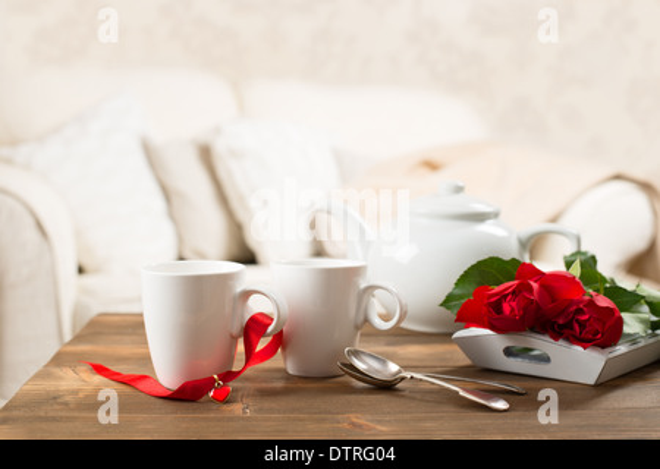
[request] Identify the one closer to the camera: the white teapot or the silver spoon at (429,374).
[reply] Should be the silver spoon.
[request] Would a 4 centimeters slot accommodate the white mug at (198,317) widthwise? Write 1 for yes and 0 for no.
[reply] 0
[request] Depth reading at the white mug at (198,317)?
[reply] Approximately 81.6 centimeters.
